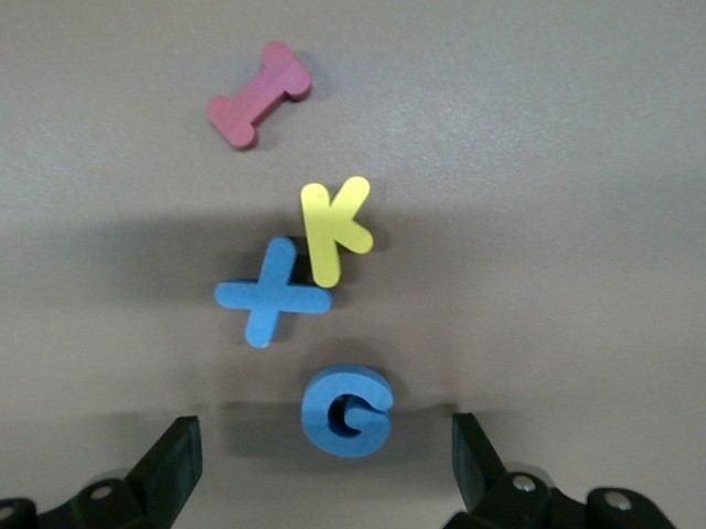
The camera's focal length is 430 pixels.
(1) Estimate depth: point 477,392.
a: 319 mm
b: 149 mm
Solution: b: 149 mm
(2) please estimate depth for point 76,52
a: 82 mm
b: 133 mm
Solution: b: 133 mm
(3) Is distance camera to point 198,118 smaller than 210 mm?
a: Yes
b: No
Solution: a: Yes
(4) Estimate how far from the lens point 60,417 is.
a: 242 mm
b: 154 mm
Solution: b: 154 mm
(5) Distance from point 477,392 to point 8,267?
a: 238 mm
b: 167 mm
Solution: b: 167 mm
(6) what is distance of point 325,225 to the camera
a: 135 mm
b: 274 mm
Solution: a: 135 mm
